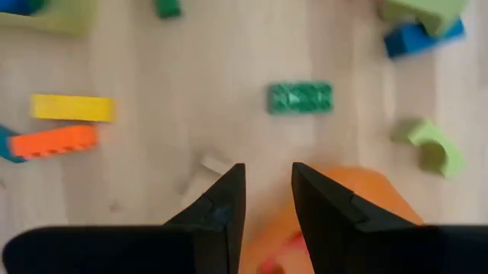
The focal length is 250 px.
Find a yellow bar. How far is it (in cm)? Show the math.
Pixel: (72, 108)
Opposite edges: (72, 119), (73, 95)
Size in pixels = √((73 - 72)² + (119 - 95)²) = 24 px
Real size ≈ 2.5 cm
Distance from the camera = focal length · real size / size in pixels = 250 · 2.5 / 24 = 26.0 cm
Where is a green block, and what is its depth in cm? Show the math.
Pixel: (299, 97)
Opposite edges: (299, 82), (300, 113)
Size in pixels = √((300 - 299)² + (113 - 82)²) = 31 px
Real size ≈ 3.2 cm
Distance from the camera = focal length · real size / size in pixels = 250 · 3.2 / 31 = 25.8 cm
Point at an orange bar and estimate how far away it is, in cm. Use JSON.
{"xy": [53, 141], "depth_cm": 23.8}
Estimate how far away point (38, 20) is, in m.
0.252
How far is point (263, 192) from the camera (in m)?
0.280
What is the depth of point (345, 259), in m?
0.063
